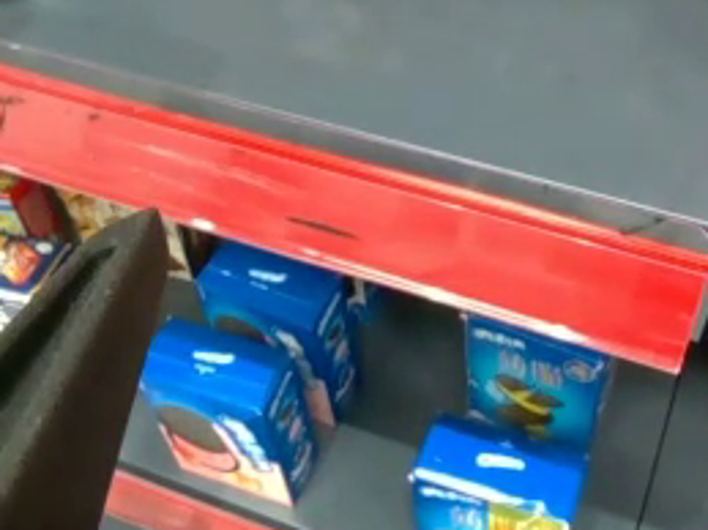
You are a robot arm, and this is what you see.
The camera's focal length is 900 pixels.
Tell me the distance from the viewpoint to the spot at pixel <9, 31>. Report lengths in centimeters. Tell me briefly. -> It's about 36 centimeters away.
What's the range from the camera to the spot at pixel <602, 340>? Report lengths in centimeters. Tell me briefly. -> The depth is 29 centimeters.
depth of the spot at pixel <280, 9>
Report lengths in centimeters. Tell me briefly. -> 36 centimeters.
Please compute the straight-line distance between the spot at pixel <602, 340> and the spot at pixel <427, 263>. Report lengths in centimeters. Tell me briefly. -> I get 6 centimeters.
